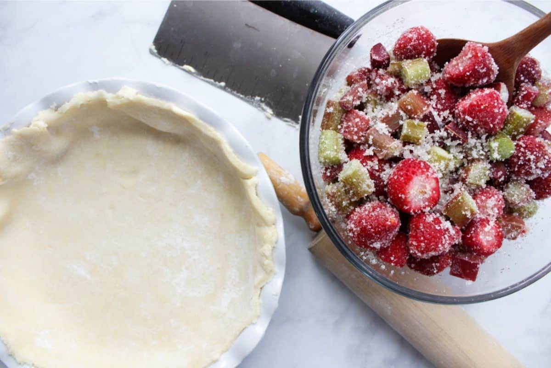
Is the camera closer to the green rhubarb chunk @ [356, 180] than to the wooden rolling pin handle @ [290, 192]?
A. No
B. Yes
B

Is the camera closer to the strawberry @ [471, 66] than to point [59, 223]?
A. Yes
B. No
A

The red strawberry @ [413, 186] is how far from the camera?
A. 440 mm
B. 859 mm
A

how about point [359, 44], is it farther than 1000 mm from the camera
A. No
B. Yes
A

Compute the depth of point [463, 79] in camera coordinates.
A. 950 mm
B. 457 mm
B

